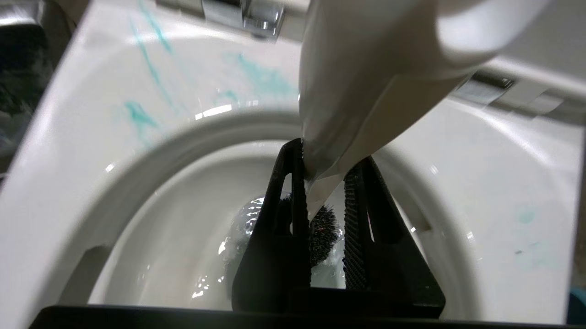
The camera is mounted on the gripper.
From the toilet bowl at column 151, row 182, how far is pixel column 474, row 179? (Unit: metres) That's roughly 0.254 m.
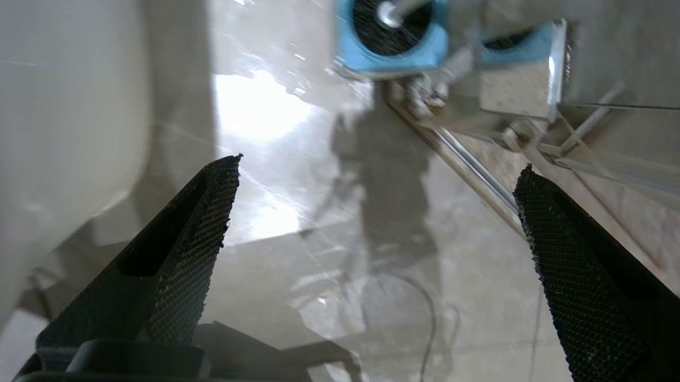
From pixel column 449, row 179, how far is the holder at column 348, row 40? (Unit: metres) That's roughly 0.304 m.
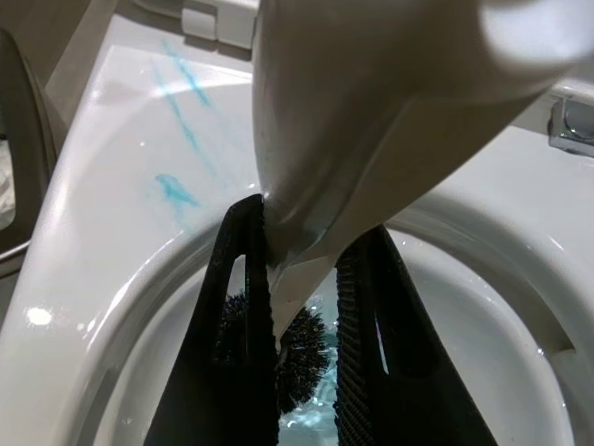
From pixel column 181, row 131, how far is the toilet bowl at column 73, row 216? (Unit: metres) That's roughly 0.074 m.
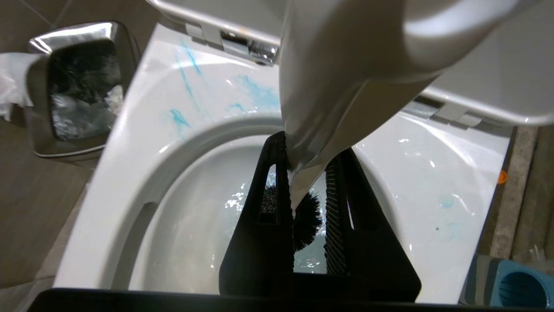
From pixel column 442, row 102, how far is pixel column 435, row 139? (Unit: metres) That's roughly 0.041 m.
